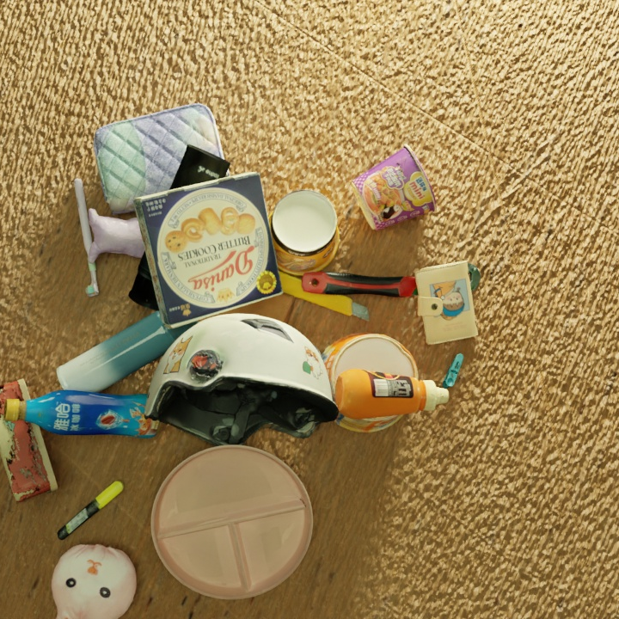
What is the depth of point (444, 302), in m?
1.168
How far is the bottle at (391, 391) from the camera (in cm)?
104.7
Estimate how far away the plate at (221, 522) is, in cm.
112.7
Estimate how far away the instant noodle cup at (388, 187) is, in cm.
118.1
